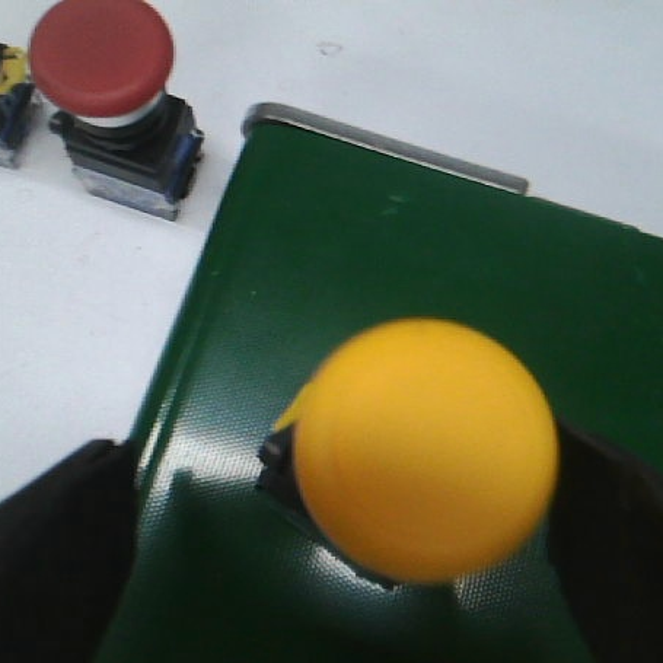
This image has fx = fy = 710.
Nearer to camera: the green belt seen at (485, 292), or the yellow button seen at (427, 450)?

the yellow button

